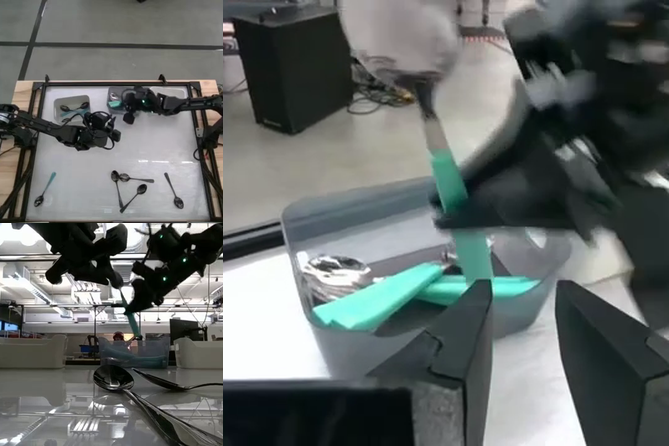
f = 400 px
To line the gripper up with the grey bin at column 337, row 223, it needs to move 16.2 centimeters left.
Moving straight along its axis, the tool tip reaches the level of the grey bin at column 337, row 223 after 27.9 centimeters.
